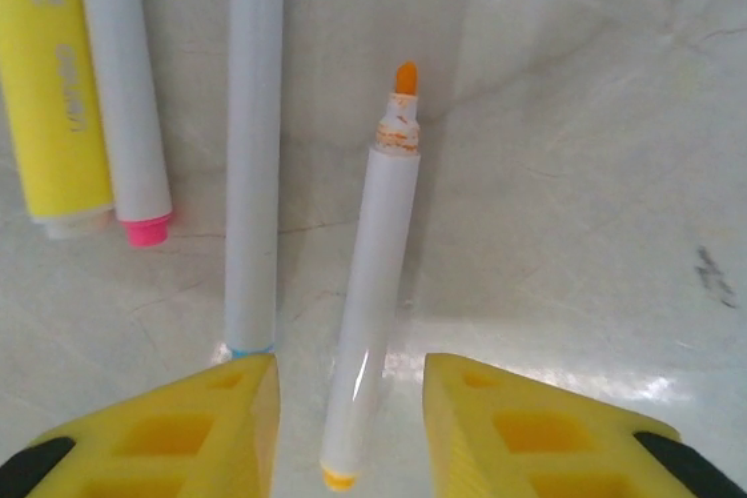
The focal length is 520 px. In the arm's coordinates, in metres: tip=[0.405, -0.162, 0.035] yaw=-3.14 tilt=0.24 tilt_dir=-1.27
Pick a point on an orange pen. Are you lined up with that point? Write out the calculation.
Orange pen: pixel (374, 262)
Spot straight below the gripper: (354, 351)
Error right in the picture ≈ 0.004 m
Error up in the picture ≈ 0.019 m
Picture right, in the arm's axes = (cos(yaw), sin(yaw)) = (cos(-3.14), sin(-3.14)) = (-1.000, -0.002)
Picture up, in the arm's axes = (-sin(yaw), cos(yaw)) = (0.002, -1.000)
Move = error right · picture right + error up · picture up = 0.004 · (-1.000, -0.002) + 0.019 · (0.002, -1.000) = (-0.004, -0.019) m
New position = tip + move = (0.405, -0.162) + (-0.004, -0.019) = (0.401, -0.181) m
Distance to move = √((-0.004)² + (-0.019)²) = 0.019 m
Lined up (within 0.02 m)? 0.019 < 0.02, so yes
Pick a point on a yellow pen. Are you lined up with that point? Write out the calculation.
Yellow pen: pixel (32, 51)
Spot straight below the gripper: (354, 351)
Error right in the picture ≈ -0.052 m
Error up in the picture ≈ 0.057 m
Picture right, in the arm's axes = (cos(yaw), sin(yaw)) = (cos(-3.14), sin(-3.14)) = (-1.000, -0.002)
Picture up, in the arm's axes = (-sin(yaw), cos(yaw)) = (0.002, -1.000)
Move = error right · picture right + error up · picture up = -0.052 · (-1.000, -0.002) + 0.057 · (0.002, -1.000) = (0.052, -0.057) m
New position = tip + move = (0.405, -0.162) + (0.052, -0.057) = (0.457, -0.219) m
Distance to move = √(0.052² + (-0.057)²) = 0.077 m
Lined up (within 0.02 m)? 0.077 ≥ 0.02, so no
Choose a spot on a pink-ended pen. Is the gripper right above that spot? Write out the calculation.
Pink-ended pen: pixel (116, 51)
Spot straight below the gripper: (354, 351)
Error right in the picture ≈ -0.040 m
Error up in the picture ≈ 0.057 m
Picture right, in the arm's axes = (cos(yaw), sin(yaw)) = (cos(-3.14), sin(-3.14)) = (-1.000, -0.002)
Picture up, in the arm's axes = (-sin(yaw), cos(yaw)) = (0.002, -1.000)
Move = error right · picture right + error up · picture up = -0.040 · (-1.000, -0.002) + 0.057 · (0.002, -1.000) = (0.040, -0.057) m
New position = tip + move = (0.405, -0.162) + (0.040, -0.057) = (0.445, -0.219) m
Distance to move = √(0.040² + (-0.057)²) = 0.070 m
Lined up (within 0.02 m)? 0.070 ≥ 0.02, so no
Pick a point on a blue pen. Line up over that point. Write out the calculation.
Blue pen: pixel (253, 156)
Spot straight below the gripper: (354, 351)
Error right in the picture ≈ -0.018 m
Error up in the picture ≈ 0.039 m
Picture right, in the arm's axes = (cos(yaw), sin(yaw)) = (cos(-3.14), sin(-3.14)) = (-1.000, -0.002)
Picture up, in the arm's axes = (-sin(yaw), cos(yaw)) = (0.002, -1.000)
Move = error right · picture right + error up · picture up = -0.018 · (-1.000, -0.002) + 0.039 · (0.002, -1.000) = (0.018, -0.039) m
New position = tip + move = (0.405, -0.162) + (0.018, -0.039) = (0.423, -0.201) m
Distance to move = √(0.018² + (-0.039)²) = 0.043 m
Lined up already (within 0.02 m)? 0.043 ≥ 0.02, so no
